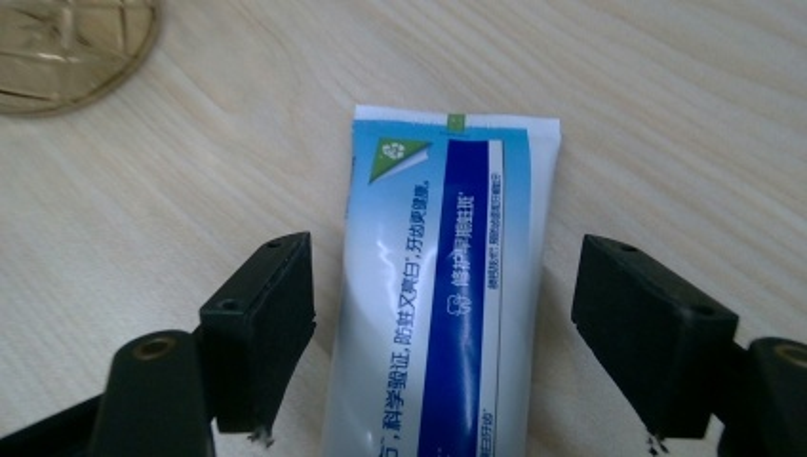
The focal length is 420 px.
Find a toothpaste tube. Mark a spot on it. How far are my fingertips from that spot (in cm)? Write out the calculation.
Where the fingertips would meet: pixel (435, 252), depth: about 11.2 cm
Toothpaste tube: pixel (452, 181), depth: about 10.1 cm
Forward = object depth - fingertip depth = 10.1 - 11.2 = -1.1 cm
Right of the fingertips: about 0.3 cm
Down from the fingertips: about -1.8 cm
Straight-line distance = sqrt(forward^2 + right^2 + down^2) = sqrt((-1.1)^2 + 0.3^2 + (-1.8)^2) = 2.1 cm
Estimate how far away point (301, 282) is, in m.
0.085
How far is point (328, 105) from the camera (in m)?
0.129
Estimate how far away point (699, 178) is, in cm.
12.2
